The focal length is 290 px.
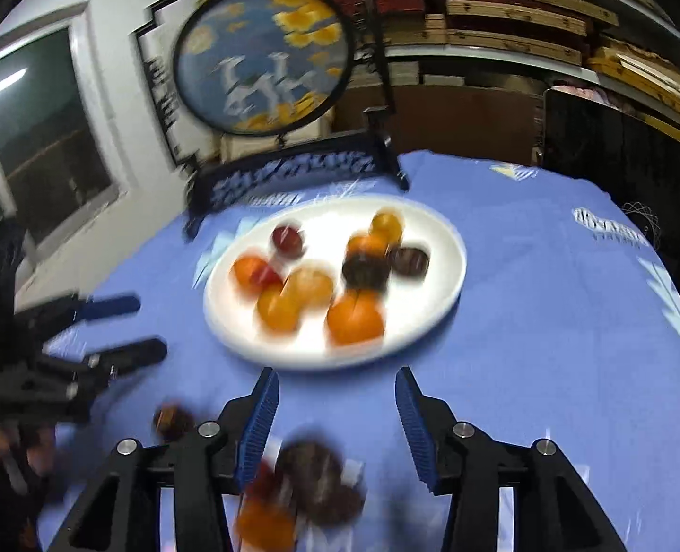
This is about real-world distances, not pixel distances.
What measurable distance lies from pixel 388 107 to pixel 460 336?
0.411 meters

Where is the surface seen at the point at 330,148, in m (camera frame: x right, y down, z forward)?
(-0.017, -0.228, 0.485)

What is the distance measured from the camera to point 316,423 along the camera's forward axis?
0.187 m

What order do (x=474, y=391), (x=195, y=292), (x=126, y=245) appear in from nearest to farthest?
1. (x=474, y=391)
2. (x=195, y=292)
3. (x=126, y=245)

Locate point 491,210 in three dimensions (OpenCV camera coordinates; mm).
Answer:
(219, -99, 376)

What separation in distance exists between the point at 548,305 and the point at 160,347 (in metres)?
0.321

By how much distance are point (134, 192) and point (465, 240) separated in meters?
1.401

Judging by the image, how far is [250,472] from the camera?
6.7 centimetres

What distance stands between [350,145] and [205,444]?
0.511 meters

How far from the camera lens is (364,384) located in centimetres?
20.7

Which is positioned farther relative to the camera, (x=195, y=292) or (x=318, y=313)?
(x=195, y=292)

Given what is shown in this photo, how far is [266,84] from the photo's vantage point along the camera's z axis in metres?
0.398

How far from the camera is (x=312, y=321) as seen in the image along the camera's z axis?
257 mm

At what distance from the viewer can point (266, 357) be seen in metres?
0.198

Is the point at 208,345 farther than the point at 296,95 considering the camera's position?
No

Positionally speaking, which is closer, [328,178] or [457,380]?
[457,380]

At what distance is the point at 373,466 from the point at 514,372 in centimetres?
12.8

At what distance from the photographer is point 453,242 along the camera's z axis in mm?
272

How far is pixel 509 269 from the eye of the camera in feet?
0.905

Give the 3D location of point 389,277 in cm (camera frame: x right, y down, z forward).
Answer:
(5.0, 0.1, 28.7)

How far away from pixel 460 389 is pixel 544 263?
0.193 metres

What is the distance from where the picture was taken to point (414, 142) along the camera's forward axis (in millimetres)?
1094

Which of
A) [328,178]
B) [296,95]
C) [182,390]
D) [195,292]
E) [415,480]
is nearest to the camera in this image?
[415,480]
